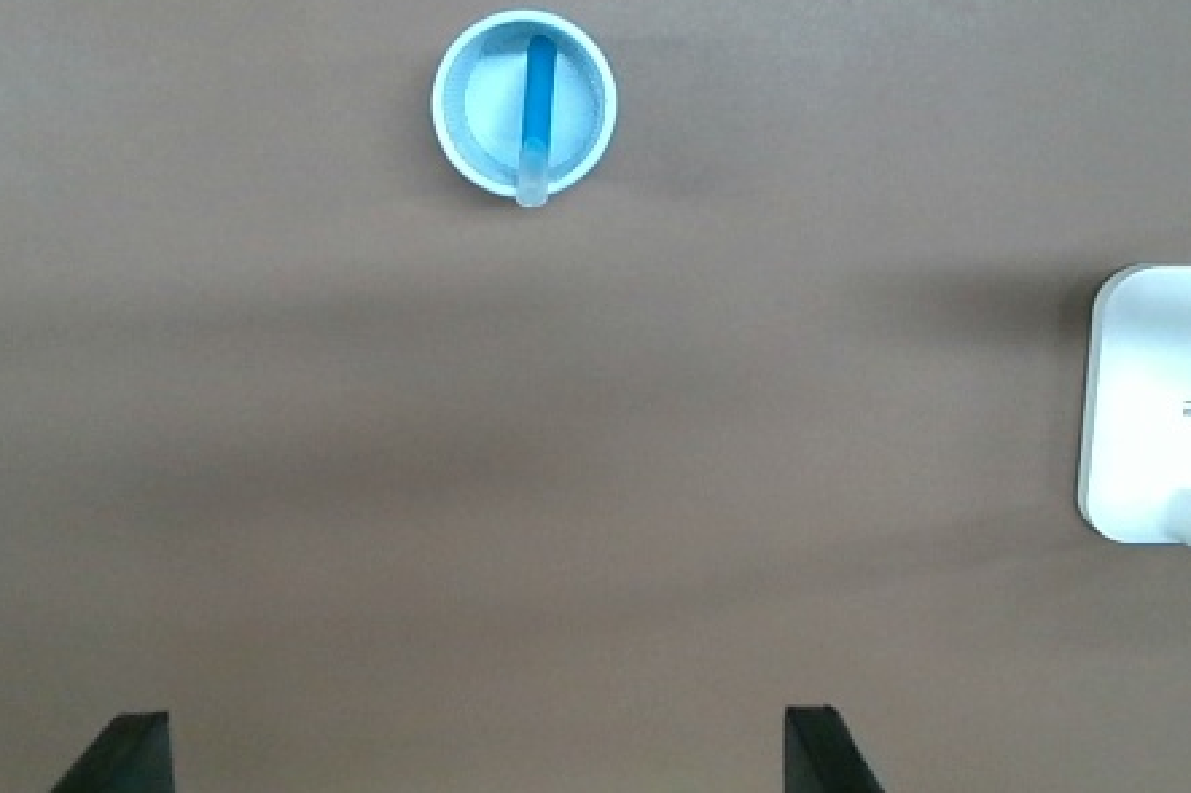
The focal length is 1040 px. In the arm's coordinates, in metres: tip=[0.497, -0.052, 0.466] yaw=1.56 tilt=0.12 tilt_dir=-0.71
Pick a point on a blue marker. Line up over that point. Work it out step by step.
Blue marker: at (539, 57)
Where the gripper would land: (583, 289)
Offset right in the picture ~ -0.020 m
Offset up in the picture ~ 0.131 m
Picture right, in the arm's axes = (cos(yaw), sin(yaw)) = (cos(1.56), sin(1.56)) = (0.011, 1.000)
Picture up, in the arm's axes = (-sin(yaw), cos(yaw)) = (-1.000, 0.011)
Move = offset right * picture right + offset up * picture up = -0.020 * (0.011, 1.000) + 0.131 * (-1.000, 0.011) = (-0.131, -0.019) m
Goal = tip + move = (0.497, -0.052) + (-0.131, -0.019) = (0.366, -0.071) m
Distance to move = sqrt((-0.131)**2 + (-0.019)**2) = 0.132 m
Already lined up (within 0.02 m)? 0.132 >= 0.02, so no
